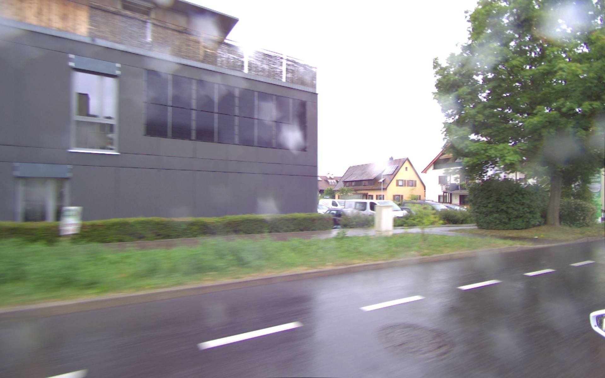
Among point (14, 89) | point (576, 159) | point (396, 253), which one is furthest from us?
point (576, 159)

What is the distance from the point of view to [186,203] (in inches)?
471

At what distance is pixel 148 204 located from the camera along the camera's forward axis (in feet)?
36.8

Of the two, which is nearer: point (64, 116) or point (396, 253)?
point (396, 253)

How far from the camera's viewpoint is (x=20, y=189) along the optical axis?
31.3 ft

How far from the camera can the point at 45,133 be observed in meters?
9.67

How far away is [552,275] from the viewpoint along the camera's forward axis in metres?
12.6

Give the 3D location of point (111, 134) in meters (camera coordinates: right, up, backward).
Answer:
(-6.73, 1.91, -10.81)

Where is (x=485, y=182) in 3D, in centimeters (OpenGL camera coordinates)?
(800, 38, -1371)

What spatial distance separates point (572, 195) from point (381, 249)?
1436cm

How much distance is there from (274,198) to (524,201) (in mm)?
10403

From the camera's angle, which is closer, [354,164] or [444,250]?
[444,250]

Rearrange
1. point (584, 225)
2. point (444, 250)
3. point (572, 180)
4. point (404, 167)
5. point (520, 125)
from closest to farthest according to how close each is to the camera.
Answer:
point (444, 250) < point (520, 125) < point (584, 225) < point (572, 180) < point (404, 167)

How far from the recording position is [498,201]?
1306 cm

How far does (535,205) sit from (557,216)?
2.44 metres

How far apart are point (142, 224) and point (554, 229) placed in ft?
49.4

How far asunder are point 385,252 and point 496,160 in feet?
22.4

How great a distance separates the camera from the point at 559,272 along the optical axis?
1484cm

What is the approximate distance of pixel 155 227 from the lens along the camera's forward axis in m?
10.2

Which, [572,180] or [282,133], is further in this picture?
[572,180]

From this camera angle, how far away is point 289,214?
1298 centimetres

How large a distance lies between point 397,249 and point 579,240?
25.3ft

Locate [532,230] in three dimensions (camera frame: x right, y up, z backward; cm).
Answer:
(879, -145, -1201)
